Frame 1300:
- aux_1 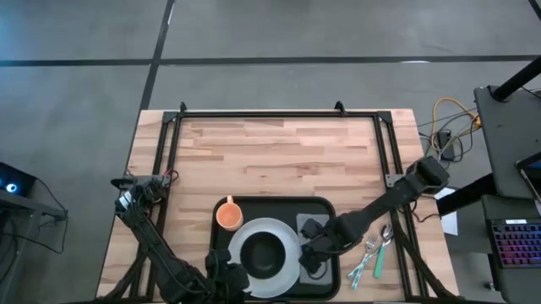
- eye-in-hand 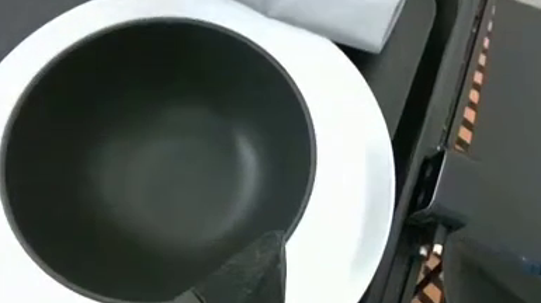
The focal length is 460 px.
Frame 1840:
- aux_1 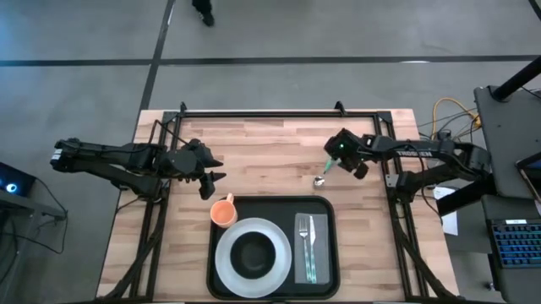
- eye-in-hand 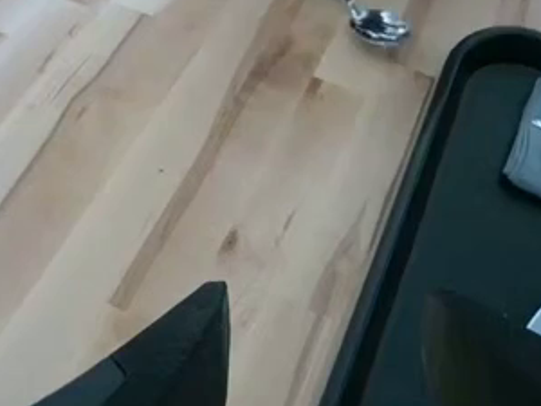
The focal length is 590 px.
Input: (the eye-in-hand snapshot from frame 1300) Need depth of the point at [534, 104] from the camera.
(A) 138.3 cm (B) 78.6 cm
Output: A
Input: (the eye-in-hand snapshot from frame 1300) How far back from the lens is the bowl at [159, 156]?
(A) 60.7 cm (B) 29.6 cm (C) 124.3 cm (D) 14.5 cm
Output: B
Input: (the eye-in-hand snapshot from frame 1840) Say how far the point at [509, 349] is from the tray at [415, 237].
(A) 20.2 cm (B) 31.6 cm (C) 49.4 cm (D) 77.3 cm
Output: B
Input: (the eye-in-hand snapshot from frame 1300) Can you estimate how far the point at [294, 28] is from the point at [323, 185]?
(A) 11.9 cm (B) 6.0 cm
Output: A
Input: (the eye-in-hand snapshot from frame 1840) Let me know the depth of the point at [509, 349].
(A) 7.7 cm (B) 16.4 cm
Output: A
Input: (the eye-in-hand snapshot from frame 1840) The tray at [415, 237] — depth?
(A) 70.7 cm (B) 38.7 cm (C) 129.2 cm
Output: B
